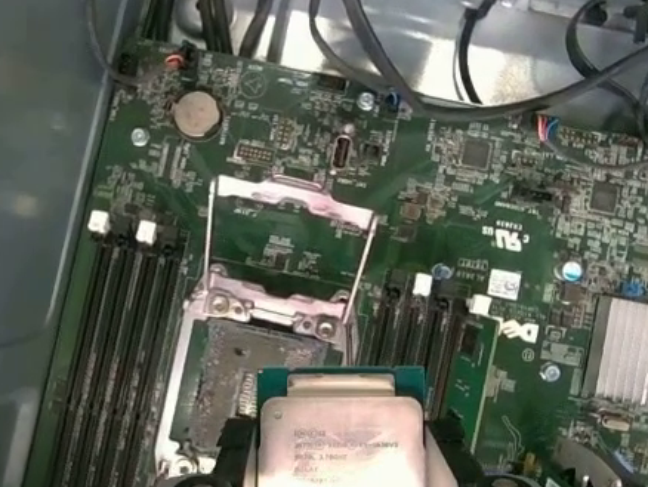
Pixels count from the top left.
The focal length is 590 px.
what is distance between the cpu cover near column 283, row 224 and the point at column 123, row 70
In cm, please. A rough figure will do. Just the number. 10
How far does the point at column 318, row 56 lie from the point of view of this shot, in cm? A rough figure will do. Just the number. 27
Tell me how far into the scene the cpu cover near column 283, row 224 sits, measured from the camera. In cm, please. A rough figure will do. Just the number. 26
